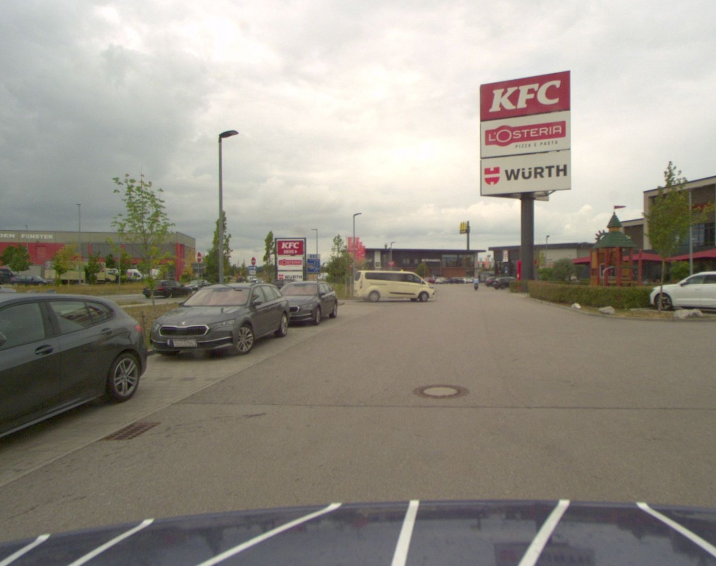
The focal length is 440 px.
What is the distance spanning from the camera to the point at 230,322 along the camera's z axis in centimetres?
921

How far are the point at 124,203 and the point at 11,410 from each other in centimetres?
1370

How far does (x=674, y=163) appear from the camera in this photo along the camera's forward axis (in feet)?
51.0

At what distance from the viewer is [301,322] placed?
14433mm

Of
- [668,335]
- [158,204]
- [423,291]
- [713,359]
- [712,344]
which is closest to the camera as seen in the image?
[713,359]

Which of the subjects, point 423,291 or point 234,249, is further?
point 234,249

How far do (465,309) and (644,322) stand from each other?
322 inches

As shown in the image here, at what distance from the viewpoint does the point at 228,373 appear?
8.37 metres

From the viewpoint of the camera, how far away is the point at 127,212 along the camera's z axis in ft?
55.1

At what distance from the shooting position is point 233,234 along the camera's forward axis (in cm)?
3926

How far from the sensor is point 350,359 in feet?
30.5

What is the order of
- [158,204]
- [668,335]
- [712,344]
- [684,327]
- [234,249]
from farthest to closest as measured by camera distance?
[234,249] > [158,204] > [684,327] > [668,335] > [712,344]

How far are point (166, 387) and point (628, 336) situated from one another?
1093cm

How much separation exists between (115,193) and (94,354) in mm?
12924

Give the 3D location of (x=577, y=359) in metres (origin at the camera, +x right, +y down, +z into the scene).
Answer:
(4.38, 1.51, 8.30)

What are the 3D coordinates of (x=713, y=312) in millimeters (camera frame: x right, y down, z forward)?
(15240, 1282, 17085)

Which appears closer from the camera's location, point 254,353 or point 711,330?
point 254,353

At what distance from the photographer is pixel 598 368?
24.3 feet

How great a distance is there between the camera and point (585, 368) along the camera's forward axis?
7.43 metres

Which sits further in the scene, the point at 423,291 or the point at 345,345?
the point at 423,291

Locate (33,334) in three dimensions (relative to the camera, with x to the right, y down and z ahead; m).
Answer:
(-3.30, 0.53, 5.09)

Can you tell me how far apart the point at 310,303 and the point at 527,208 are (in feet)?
103

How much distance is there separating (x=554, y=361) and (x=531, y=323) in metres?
6.89
